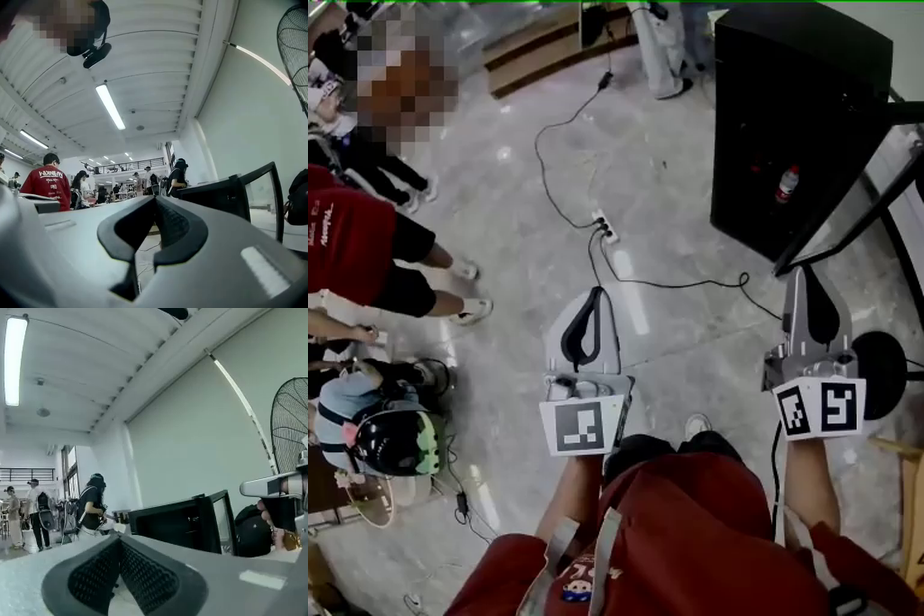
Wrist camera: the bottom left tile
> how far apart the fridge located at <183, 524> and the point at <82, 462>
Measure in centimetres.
360.3 centimetres
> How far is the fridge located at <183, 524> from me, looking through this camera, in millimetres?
703 millimetres
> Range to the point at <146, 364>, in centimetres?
180.7 centimetres
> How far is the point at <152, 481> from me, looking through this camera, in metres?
2.084 metres
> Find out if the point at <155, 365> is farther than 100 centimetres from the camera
yes
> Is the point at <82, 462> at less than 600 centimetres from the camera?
yes
